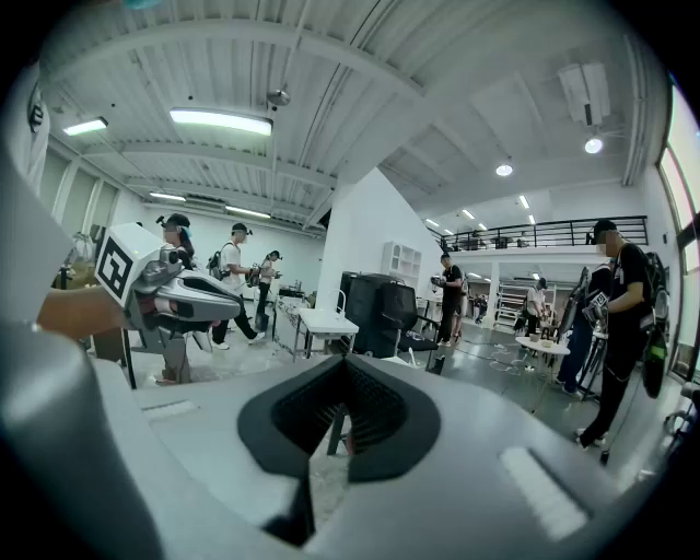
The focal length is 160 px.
Compute the depth difference, the spot at pixel (429, 201) minus the spot at pixel (203, 212).
Options: 9.9ft | 17.2ft | 29.9ft
9.9ft
What is the depth value of the spot at pixel (426, 155)?
Options: 9.2ft | 15.6ft
15.6ft
Find the real distance, not the image one, between the spot at pixel (447, 156) and the spot at pixel (372, 257).
Options: 16.0ft | 7.7ft | 3.7ft
16.0ft
What's the extra depth of the spot at pixel (447, 156) beyond the spot at pixel (201, 308)?
Options: 4.9ft | 24.0ft | 14.1ft | 8.3ft
14.1ft
What distance is the spot at pixel (298, 200) from the camera at?
Options: 12.0ft | 26.1ft | 56.4ft | 5.6ft
12.0ft
From the camera, how far is the spot at pixel (372, 257)?
Options: 5.7ft | 11.0ft
11.0ft
